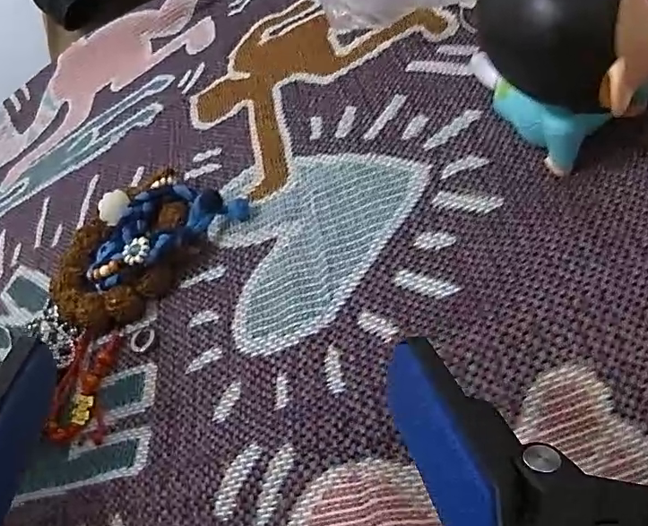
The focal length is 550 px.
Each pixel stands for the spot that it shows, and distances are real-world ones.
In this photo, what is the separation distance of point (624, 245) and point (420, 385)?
0.113 metres

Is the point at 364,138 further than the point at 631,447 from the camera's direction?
Yes

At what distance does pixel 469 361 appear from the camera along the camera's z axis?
176 mm

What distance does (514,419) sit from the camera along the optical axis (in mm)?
158

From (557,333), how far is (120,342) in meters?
0.193

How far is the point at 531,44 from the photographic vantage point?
0.155m

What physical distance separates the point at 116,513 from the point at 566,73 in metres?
0.224

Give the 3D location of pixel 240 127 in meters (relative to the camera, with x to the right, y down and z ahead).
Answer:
(-0.048, -0.079, 0.315)

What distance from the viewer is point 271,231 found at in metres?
0.254

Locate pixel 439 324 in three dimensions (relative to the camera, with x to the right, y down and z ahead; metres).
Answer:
(0.041, 0.022, 0.189)

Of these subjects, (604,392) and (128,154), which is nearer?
(604,392)

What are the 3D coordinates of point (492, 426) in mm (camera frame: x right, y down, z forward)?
(29, 28, 88)

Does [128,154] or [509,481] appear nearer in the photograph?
[509,481]

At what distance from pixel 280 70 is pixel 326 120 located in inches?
2.92

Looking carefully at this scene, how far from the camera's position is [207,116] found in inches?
13.34

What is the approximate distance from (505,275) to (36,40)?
187.4 cm

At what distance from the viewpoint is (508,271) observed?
189 mm

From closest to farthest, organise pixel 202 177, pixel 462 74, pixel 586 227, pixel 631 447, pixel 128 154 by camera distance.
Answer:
pixel 631 447 < pixel 586 227 < pixel 462 74 < pixel 202 177 < pixel 128 154

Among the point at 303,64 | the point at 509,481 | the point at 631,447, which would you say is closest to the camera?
the point at 509,481

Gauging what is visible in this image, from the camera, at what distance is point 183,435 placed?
0.674 ft

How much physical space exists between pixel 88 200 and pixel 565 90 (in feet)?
0.990

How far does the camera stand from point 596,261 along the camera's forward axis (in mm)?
175

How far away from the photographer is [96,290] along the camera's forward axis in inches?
10.92
